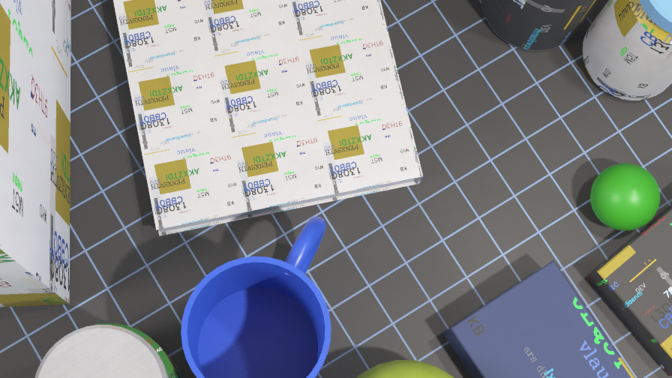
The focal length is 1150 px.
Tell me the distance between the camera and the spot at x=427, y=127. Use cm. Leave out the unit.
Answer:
70.0
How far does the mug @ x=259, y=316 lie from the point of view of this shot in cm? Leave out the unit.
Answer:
66.3
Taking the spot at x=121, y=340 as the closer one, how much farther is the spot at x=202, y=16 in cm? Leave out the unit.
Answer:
12.7
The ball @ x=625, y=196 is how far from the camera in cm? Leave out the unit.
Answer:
65.6
